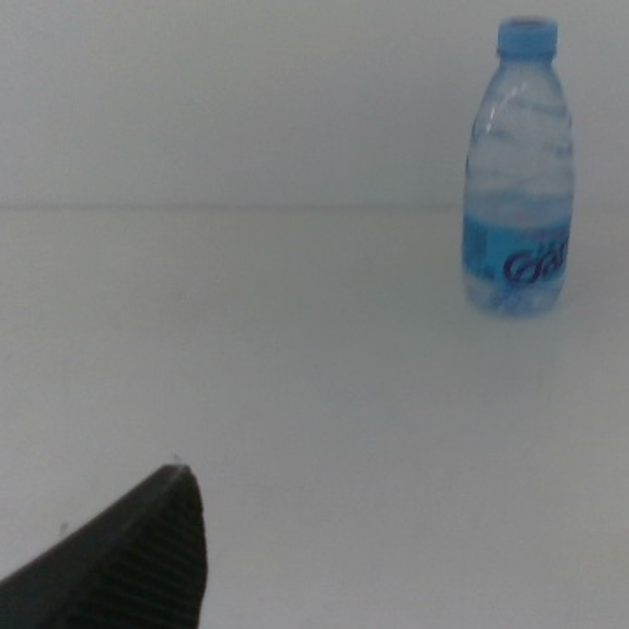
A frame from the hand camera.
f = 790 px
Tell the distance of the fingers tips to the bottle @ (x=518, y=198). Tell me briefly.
Straight-line range from the fingertips to the bottle @ (x=518, y=198): 34.6 cm.
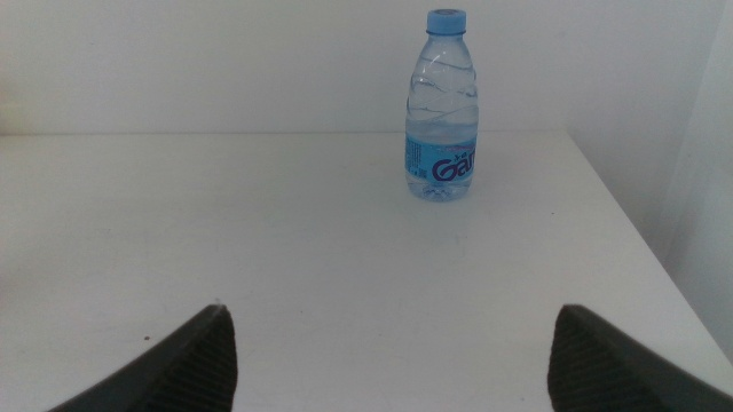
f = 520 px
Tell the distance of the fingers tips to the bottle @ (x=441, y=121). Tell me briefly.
Straight-line range from the fingertips to the bottle @ (x=441, y=121): 34.7 cm.
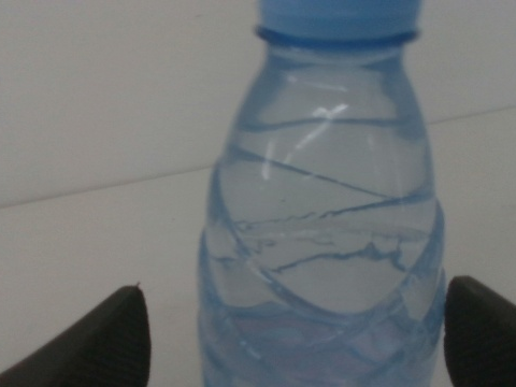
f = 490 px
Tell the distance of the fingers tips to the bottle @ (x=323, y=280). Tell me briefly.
Straight-line range from the fingertips to the bottle @ (x=323, y=280): 14.3 cm.
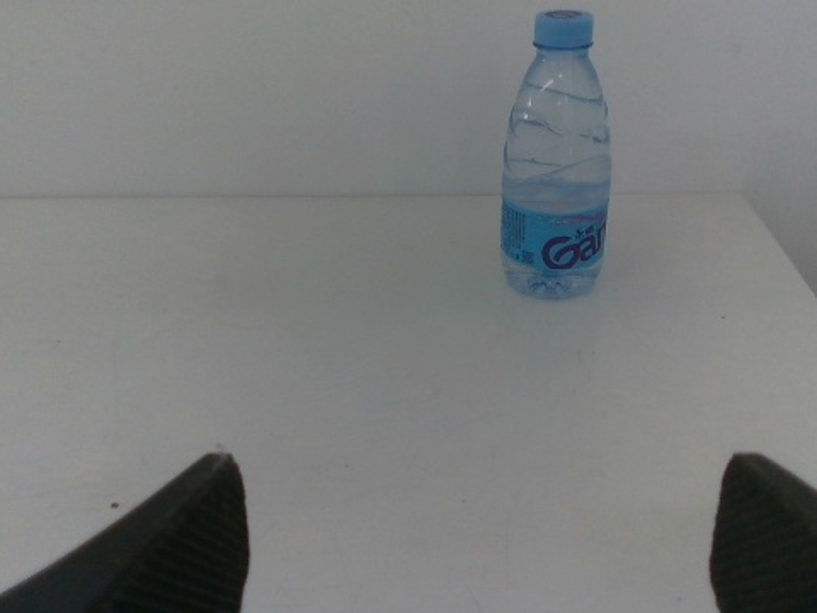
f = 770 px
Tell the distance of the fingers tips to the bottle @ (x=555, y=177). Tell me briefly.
Straight-line range from the fingertips to the bottle @ (x=555, y=177): 34.5 cm.
